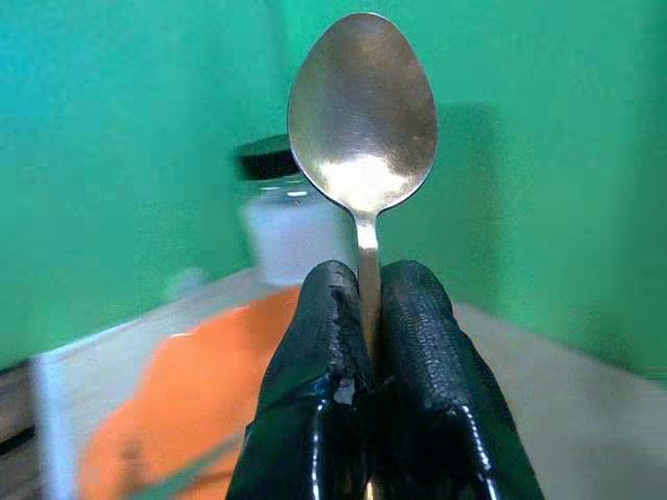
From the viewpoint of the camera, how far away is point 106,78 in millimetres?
407

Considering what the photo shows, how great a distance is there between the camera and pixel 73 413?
1.137ft

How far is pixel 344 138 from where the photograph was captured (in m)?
0.116

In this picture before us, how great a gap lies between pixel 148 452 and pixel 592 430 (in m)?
0.249

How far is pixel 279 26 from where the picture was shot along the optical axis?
17.88 inches

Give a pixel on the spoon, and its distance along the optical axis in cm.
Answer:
(363,116), 11.6 cm

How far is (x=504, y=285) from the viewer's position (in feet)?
1.022

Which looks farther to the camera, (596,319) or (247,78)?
(247,78)

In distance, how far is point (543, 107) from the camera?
0.792 ft

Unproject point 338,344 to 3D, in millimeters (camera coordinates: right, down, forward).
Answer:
(1, 15, 65)

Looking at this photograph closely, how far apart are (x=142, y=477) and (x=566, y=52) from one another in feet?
1.131

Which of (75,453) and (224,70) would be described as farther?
(224,70)

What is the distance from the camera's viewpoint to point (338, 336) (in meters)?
0.066

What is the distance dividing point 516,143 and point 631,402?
0.559ft

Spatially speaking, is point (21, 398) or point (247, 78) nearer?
point (21, 398)

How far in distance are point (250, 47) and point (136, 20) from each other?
0.111m

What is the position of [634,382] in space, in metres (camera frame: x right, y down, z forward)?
(0.188, 0.086, 0.264)

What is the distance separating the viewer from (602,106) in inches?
8.53
